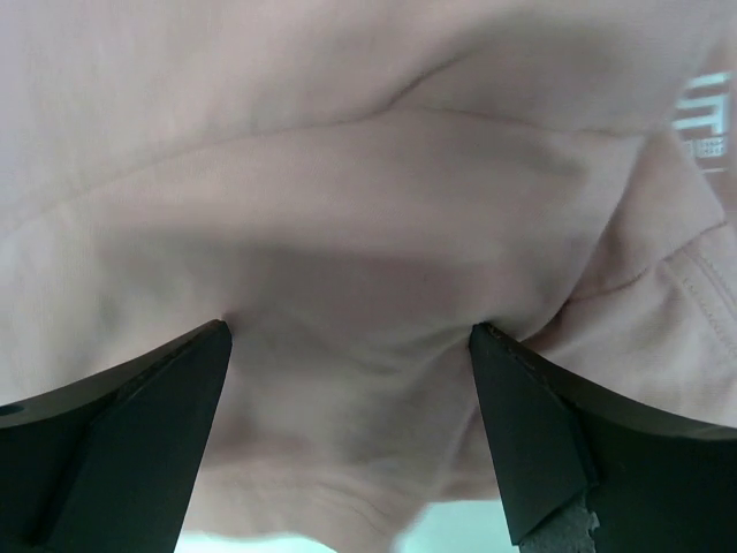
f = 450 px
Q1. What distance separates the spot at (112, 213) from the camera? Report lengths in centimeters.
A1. Around 14.0 cm.

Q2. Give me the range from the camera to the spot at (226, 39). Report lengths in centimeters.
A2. Roughly 11.8 cm.

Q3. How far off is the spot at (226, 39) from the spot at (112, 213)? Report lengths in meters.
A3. approx 0.064 m

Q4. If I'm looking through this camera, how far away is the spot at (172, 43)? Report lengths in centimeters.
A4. Roughly 11.9 cm.

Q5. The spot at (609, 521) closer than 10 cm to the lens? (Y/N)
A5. Y

